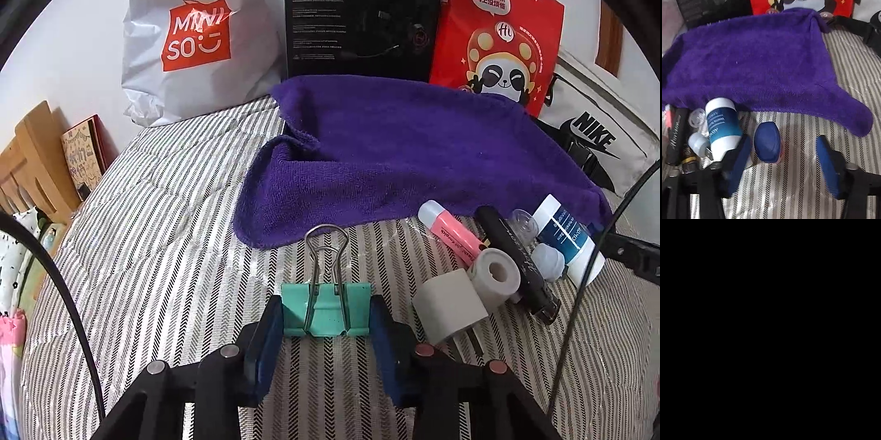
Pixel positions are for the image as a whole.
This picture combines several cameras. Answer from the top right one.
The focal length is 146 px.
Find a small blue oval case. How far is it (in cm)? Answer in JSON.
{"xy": [768, 142], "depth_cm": 11.7}
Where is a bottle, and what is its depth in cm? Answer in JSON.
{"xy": [722, 126], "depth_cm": 12.8}
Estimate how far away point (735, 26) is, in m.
0.276
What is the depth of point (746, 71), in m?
0.210
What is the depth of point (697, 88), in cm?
15.3
